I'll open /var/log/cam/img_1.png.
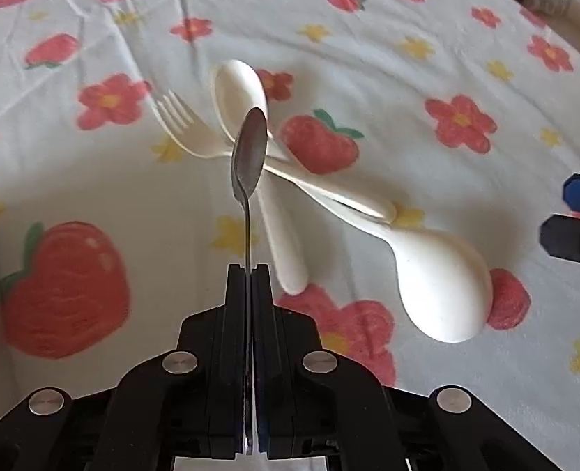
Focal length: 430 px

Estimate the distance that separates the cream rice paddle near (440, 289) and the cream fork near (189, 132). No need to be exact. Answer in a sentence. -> It's about 0.17 m.
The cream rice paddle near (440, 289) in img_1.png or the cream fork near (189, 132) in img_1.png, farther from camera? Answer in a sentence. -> The farther one is the cream fork.
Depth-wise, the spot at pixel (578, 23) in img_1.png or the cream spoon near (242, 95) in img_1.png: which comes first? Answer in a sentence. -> The cream spoon near (242, 95) in img_1.png sits closer.
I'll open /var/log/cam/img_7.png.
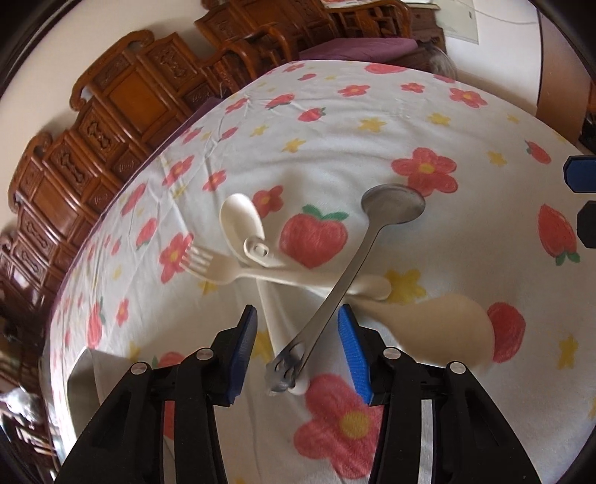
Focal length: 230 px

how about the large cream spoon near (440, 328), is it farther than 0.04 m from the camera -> Yes
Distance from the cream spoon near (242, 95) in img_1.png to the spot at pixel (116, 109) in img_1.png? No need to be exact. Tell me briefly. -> approx 0.09 m
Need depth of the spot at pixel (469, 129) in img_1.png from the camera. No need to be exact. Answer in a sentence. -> That's 0.27 m.
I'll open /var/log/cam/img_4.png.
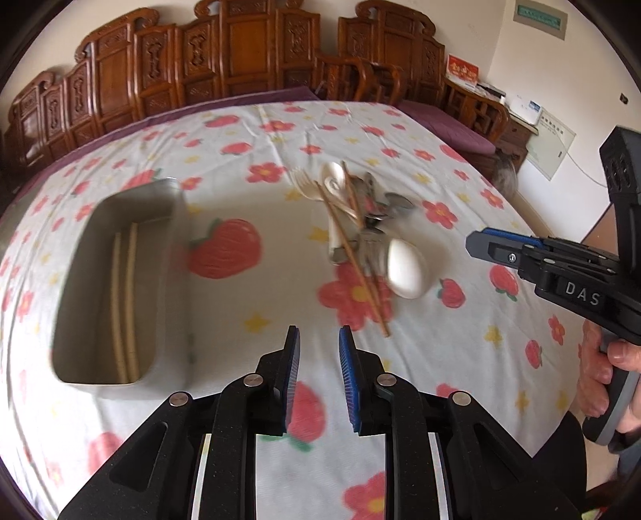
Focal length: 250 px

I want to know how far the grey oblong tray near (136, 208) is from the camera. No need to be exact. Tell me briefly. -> Looks like 0.22 m.
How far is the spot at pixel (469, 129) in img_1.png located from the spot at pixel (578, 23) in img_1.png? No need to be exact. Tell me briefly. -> ~1.67 m
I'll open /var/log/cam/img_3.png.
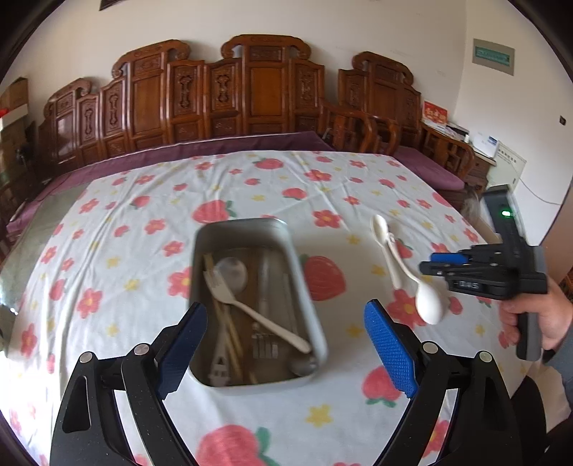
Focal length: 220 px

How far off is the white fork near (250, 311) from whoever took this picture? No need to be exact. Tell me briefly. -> Depth: 0.24 m.
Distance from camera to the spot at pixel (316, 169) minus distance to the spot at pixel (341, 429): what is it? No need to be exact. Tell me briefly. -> 0.40 m behind.
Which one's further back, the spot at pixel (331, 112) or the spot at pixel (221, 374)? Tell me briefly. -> The spot at pixel (331, 112), by depth.
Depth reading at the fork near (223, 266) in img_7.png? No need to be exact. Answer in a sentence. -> I'd estimate 0.17 m.
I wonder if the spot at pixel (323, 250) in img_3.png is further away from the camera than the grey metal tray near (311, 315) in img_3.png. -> Yes
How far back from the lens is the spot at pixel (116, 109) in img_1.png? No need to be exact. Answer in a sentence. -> Its depth is about 0.26 m.
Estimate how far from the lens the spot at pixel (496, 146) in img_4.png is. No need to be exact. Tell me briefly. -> Looks like 0.96 m.
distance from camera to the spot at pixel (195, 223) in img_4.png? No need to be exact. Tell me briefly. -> Looks like 0.25 m.
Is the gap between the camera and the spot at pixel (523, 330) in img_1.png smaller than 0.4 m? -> Yes
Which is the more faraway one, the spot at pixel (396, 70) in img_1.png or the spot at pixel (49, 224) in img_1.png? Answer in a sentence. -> That would be the spot at pixel (396, 70) in img_1.png.
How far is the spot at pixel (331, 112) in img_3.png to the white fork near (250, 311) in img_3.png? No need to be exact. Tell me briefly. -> 1.16 m
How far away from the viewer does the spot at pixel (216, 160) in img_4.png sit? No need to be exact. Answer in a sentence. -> The spot at pixel (216, 160) in img_4.png sits about 0.33 m away.
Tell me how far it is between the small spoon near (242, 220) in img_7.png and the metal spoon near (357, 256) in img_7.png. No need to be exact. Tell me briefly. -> approx 0.09 m
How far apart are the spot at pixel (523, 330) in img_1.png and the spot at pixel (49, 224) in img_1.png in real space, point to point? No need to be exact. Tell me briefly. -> roughly 0.27 m
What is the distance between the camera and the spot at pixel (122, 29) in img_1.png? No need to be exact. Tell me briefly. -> Roughly 0.31 m from the viewpoint.
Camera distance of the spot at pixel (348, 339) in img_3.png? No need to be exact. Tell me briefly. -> Somewhere near 0.23 m.
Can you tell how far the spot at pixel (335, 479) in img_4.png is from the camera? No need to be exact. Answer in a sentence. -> I'd say 0.13 m.
